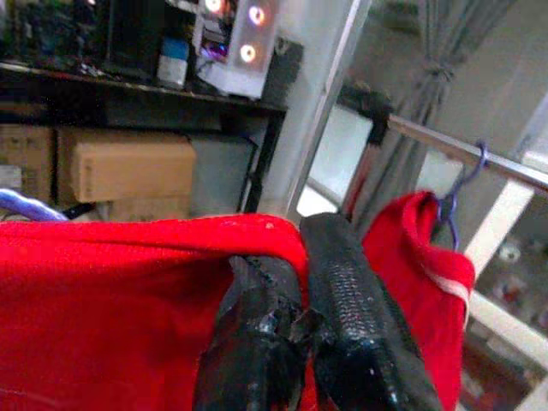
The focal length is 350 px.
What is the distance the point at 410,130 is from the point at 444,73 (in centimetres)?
89.6

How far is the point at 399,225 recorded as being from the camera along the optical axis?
51.7 cm

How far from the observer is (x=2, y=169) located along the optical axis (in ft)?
4.15

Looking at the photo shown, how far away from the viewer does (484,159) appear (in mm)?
359

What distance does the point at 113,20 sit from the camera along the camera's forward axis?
103.0cm

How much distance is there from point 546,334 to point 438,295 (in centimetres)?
75.2

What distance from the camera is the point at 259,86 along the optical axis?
1.39m

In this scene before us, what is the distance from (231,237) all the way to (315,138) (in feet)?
5.57

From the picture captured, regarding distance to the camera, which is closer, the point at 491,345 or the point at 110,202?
the point at 491,345

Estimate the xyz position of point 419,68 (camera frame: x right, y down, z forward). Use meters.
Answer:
(0.530, -0.480, 1.244)

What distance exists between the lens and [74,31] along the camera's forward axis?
110.9 centimetres

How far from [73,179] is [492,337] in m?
1.41

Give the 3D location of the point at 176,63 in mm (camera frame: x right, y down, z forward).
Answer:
(-352, -501, 1253)

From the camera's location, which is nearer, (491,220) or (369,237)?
(369,237)

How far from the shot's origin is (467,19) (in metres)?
1.09

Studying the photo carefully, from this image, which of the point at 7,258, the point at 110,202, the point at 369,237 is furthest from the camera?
the point at 110,202

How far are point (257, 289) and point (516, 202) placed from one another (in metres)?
0.96

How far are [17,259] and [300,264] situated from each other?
70 millimetres

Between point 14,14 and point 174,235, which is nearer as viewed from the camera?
point 174,235

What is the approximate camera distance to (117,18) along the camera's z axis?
103.5 cm

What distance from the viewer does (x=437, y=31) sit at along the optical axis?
1167mm

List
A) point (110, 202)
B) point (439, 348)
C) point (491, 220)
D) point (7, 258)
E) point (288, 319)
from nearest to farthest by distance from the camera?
point (288, 319), point (7, 258), point (439, 348), point (491, 220), point (110, 202)

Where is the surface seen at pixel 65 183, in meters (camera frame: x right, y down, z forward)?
(-0.850, -0.073, 1.407)
